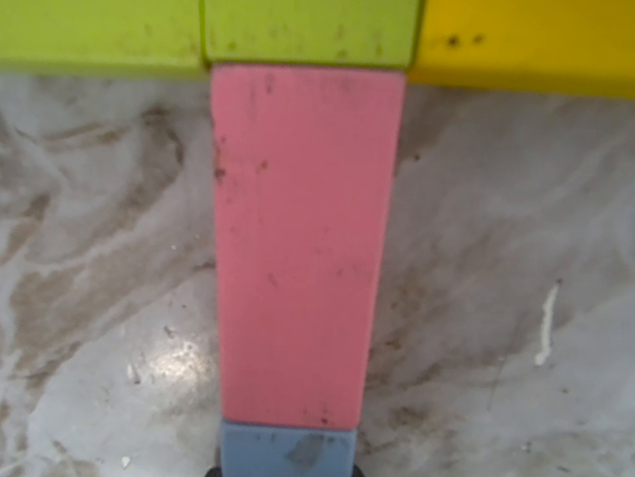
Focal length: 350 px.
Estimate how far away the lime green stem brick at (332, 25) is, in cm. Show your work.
True size ≈ 3.0 cm
Endpoints: (202, 25), (417, 25)
Size in pixels = 417 - 202 = 215 px
Distance = focal length * true size / size in pixels = 350 * 3.0 / 215 = 4.9 cm
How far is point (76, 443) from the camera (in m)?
0.095
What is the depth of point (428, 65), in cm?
5.0
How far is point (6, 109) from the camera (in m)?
0.067
